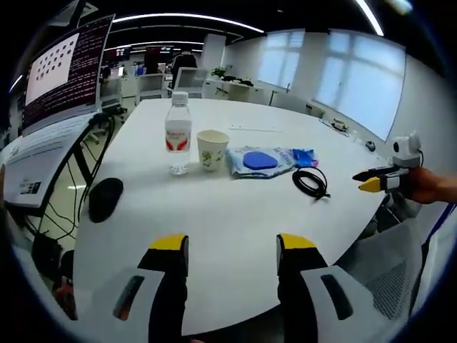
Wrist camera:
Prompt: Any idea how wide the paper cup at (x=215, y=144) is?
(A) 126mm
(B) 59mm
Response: (B) 59mm

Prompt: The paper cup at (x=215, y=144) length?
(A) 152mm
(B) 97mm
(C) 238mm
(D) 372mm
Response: (B) 97mm

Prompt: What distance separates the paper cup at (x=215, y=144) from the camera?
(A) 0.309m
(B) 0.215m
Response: (A) 0.309m

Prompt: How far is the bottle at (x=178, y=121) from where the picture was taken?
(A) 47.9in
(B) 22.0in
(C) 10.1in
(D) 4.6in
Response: (C) 10.1in

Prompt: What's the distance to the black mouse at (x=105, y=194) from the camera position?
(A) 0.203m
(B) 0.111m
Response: (A) 0.203m

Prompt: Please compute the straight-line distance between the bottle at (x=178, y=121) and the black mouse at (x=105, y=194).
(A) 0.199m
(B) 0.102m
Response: (A) 0.199m

